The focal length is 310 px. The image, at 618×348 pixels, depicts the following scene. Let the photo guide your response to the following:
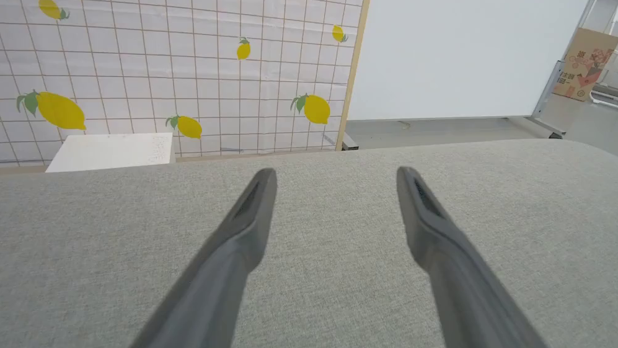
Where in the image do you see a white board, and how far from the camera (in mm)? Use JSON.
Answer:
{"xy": [474, 25], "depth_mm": 1059}

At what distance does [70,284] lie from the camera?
0.622 feet

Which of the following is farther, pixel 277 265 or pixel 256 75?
pixel 256 75

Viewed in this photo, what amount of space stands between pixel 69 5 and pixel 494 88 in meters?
1.46

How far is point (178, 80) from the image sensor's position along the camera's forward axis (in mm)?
713

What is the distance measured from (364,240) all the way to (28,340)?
0.683 feet

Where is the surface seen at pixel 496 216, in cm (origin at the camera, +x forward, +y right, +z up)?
(28.4, 18.0, -4.1)

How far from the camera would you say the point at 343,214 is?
0.27m

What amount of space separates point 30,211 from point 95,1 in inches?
21.14

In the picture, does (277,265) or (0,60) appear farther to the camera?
(0,60)

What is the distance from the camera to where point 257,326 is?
0.18m

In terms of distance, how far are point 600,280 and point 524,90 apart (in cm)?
143.4

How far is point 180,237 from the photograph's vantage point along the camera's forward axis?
230mm

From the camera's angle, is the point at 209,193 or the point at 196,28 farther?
the point at 196,28

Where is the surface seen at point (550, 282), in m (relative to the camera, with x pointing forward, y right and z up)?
(0.224, 0.184, -0.084)

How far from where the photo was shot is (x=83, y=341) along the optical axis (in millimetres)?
164

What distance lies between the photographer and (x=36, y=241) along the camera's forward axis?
21.5cm

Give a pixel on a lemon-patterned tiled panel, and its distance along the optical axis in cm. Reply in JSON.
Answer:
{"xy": [134, 42], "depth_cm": 64.2}

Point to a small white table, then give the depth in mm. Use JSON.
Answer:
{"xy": [108, 152], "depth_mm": 684}

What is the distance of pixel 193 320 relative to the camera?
6.5cm
